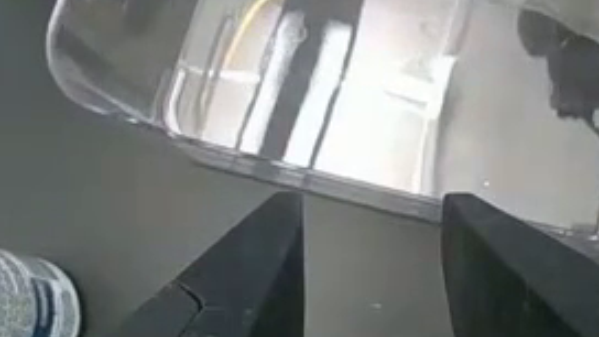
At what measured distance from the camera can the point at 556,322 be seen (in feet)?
0.221

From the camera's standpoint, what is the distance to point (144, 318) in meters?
0.069

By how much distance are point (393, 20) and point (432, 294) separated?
0.135 m

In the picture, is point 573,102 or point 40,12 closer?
point 573,102

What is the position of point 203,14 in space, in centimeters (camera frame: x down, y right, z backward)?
(-8.0, -5.0, -36.7)

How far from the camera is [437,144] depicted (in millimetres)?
340

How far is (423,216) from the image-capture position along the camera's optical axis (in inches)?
13.08

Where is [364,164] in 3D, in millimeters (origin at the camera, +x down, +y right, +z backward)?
(-3, 31, -342)

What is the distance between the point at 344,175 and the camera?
0.342m

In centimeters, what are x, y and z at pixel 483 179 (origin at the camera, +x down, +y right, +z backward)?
(0.5, 8.6, -33.4)

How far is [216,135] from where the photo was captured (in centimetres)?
35.4

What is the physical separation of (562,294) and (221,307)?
34 millimetres

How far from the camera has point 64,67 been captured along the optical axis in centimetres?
26.1

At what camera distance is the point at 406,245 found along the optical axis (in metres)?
0.333

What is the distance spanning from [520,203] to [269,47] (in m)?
0.144

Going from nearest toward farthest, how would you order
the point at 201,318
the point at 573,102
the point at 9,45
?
1. the point at 201,318
2. the point at 573,102
3. the point at 9,45

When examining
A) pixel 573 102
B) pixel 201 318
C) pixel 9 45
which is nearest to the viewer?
pixel 201 318

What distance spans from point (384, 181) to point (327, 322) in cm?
7.0

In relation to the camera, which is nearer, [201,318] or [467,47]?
[201,318]

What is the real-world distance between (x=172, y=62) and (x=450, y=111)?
14.0cm

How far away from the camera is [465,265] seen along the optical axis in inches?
3.69

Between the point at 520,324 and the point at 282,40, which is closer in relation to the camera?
the point at 520,324
